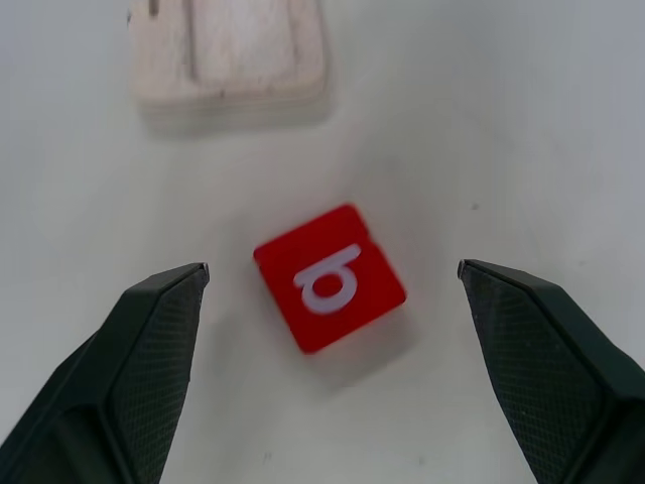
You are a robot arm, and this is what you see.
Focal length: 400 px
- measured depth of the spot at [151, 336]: 6.8 cm
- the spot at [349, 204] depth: 11.4 cm
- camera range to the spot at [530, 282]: 7.7 cm
